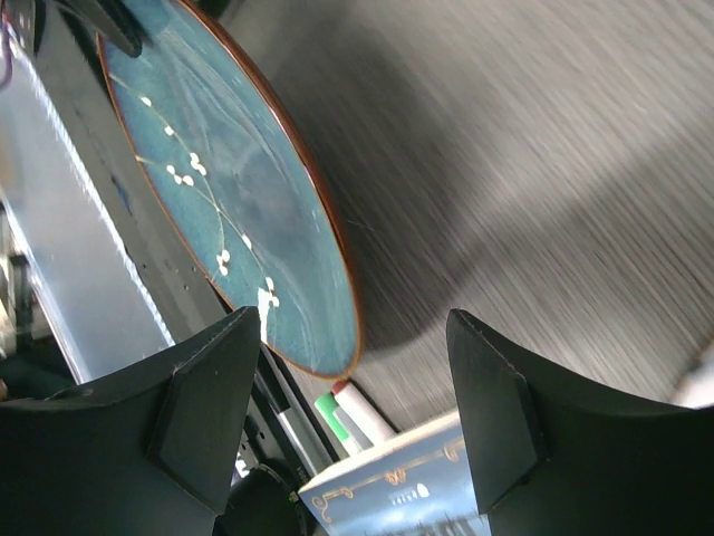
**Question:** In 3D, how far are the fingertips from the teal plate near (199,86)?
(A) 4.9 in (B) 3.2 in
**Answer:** (A) 4.9 in

